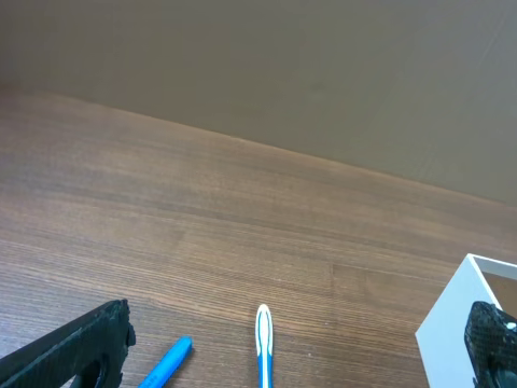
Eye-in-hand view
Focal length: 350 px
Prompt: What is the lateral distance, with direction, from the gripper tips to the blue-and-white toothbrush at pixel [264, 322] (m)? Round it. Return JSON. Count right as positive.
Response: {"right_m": -0.03}

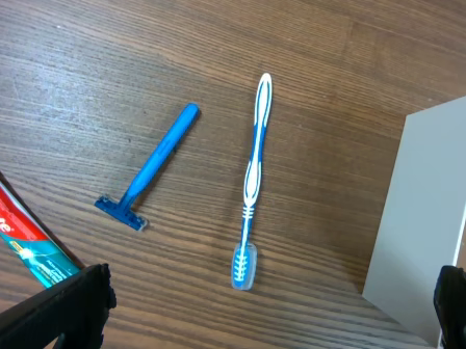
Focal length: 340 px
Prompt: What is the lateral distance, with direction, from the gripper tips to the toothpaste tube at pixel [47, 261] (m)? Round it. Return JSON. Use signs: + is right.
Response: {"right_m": -0.17}

